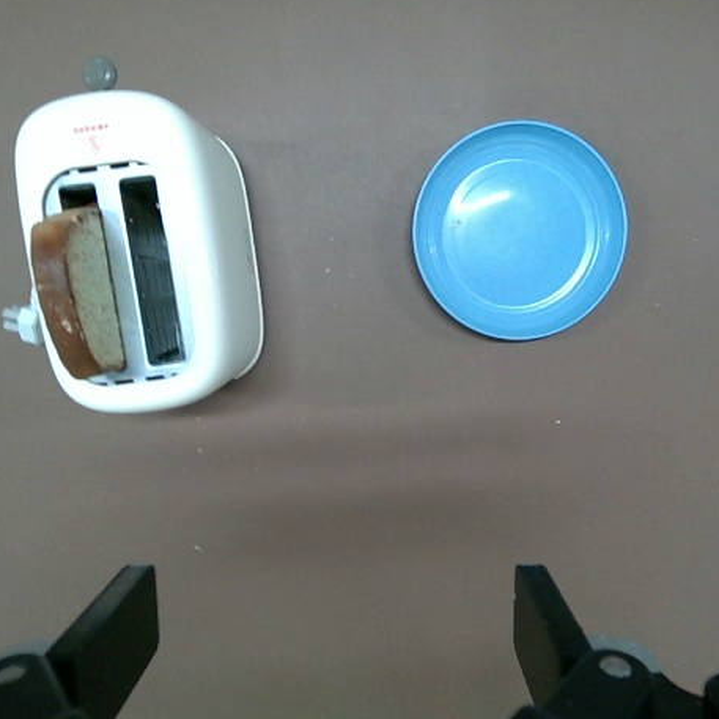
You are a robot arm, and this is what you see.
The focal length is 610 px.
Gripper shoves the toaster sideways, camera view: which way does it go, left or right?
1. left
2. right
1.

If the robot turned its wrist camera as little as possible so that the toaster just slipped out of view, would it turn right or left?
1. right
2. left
1.

